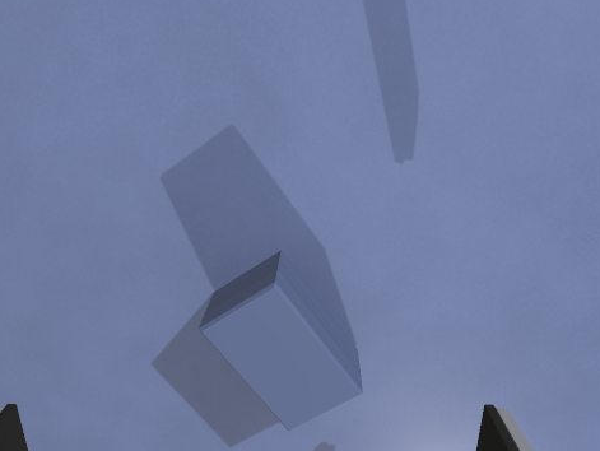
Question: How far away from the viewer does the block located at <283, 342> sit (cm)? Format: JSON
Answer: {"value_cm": 12.3}

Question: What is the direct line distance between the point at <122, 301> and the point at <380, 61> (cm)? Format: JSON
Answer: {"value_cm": 10.0}

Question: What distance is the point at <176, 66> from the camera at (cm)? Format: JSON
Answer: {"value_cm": 11.9}

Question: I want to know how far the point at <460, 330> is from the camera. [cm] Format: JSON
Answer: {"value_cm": 14.4}

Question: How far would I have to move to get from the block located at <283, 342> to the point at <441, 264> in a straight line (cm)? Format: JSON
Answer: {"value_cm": 5.0}

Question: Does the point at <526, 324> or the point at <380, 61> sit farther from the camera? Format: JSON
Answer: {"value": "point at <526, 324>"}

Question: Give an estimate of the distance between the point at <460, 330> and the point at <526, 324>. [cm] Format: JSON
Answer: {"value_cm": 1.9}

